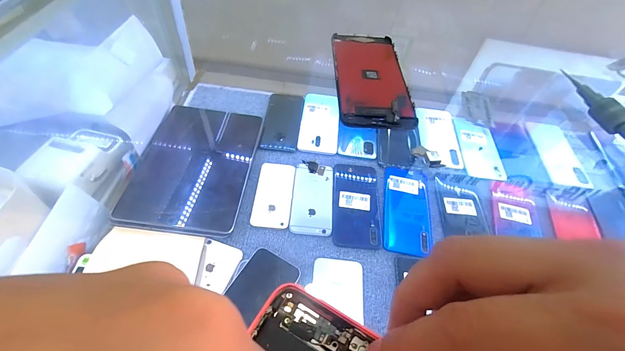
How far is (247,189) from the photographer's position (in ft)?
1.635

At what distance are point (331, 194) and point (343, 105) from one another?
29.4cm

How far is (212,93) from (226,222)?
32.7 cm

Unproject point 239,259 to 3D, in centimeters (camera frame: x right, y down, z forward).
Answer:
(-10.4, 11.9, 42.2)

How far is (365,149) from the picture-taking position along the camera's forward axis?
55.8 centimetres

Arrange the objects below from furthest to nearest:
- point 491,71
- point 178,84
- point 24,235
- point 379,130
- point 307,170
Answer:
point 491,71, point 178,84, point 379,130, point 307,170, point 24,235

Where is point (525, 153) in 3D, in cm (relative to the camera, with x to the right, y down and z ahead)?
(42.6, -4.4, 59.9)

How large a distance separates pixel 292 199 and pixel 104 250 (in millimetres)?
267

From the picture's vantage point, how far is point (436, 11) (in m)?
1.460

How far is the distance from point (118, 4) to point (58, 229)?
1.609 ft

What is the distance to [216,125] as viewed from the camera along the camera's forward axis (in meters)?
0.896

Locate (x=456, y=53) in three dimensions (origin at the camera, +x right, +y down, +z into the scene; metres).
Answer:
(0.732, -0.617, 1.514)

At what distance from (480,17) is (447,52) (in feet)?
0.645

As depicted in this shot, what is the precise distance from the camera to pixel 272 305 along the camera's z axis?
129 mm

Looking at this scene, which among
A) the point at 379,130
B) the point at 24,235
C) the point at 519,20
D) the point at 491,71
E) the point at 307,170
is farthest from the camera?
the point at 491,71

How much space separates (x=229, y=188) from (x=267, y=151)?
11.1cm

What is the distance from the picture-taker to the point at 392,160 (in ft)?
1.824

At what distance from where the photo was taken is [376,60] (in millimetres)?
253

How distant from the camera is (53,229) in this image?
36.3 cm

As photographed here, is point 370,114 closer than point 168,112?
Yes

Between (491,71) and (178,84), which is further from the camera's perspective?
(491,71)

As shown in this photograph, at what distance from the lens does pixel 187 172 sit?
733 mm

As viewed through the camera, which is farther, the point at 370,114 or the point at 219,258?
the point at 219,258
